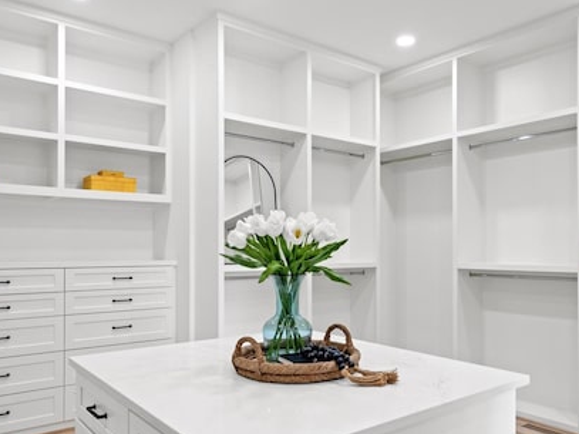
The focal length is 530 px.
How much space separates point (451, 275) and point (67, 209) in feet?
9.25

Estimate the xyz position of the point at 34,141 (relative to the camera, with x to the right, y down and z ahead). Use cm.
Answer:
(-162, -48, 358)

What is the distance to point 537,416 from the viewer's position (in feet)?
10.8

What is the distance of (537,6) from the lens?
3.21 meters

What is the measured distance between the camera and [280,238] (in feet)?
5.06

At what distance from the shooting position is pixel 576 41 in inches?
132

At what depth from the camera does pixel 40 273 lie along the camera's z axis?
3.31 metres

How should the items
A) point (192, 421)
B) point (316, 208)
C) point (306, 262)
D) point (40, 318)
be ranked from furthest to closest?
point (316, 208), point (40, 318), point (306, 262), point (192, 421)

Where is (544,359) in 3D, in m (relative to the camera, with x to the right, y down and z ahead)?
(1.75, 0.98, 3.52)

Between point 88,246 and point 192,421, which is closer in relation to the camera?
point 192,421

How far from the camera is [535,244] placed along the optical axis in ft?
11.8

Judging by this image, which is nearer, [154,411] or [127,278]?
[154,411]

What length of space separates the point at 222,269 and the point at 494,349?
211cm

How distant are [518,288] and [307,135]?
1865 millimetres

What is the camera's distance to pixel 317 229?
156cm

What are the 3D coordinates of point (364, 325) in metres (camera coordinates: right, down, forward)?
(0.62, 0.88, 4.29)

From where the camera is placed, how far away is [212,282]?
340cm

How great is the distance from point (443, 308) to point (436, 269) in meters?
0.32

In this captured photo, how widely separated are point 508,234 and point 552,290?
514 mm

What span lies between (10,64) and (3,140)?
1.67 ft

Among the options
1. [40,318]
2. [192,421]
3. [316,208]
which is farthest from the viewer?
[316,208]

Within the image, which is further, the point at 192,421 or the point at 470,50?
the point at 470,50

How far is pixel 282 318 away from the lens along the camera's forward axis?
1.56 metres
